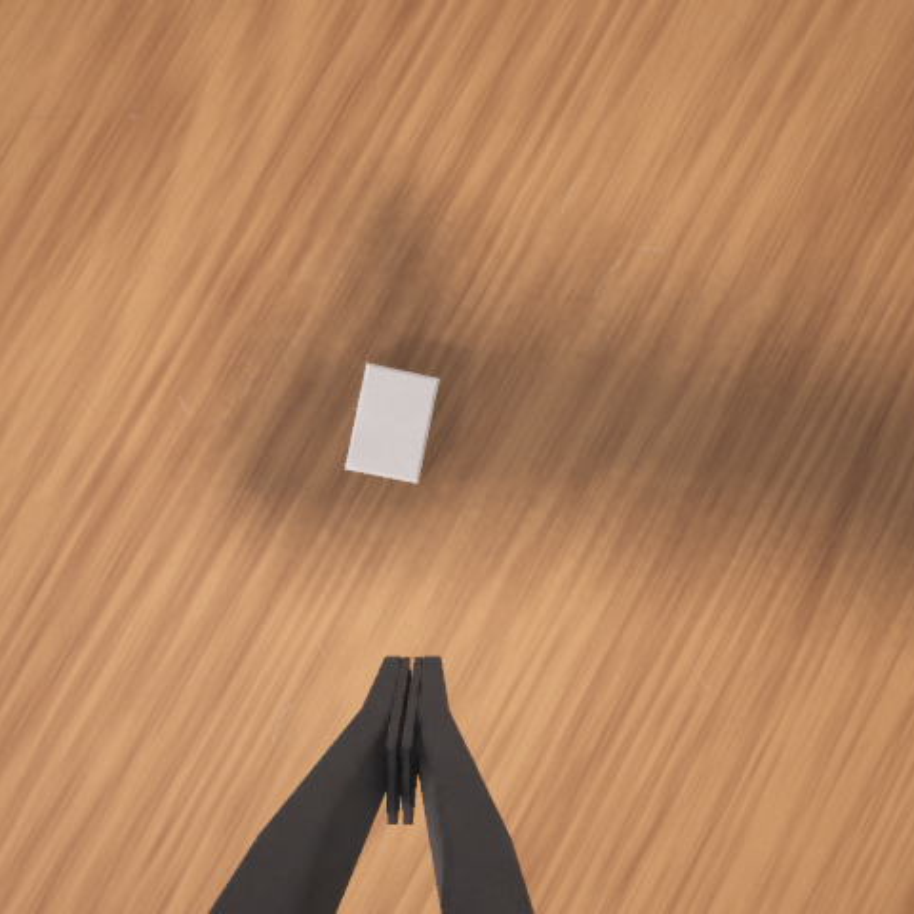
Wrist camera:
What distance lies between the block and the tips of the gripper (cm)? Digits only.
11
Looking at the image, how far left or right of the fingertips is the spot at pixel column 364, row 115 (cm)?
3 left
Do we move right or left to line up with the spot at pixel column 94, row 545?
left
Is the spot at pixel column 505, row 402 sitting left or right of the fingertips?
right
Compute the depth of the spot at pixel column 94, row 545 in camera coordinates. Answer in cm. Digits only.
23
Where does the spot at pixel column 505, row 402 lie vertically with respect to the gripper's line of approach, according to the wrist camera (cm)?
5 up
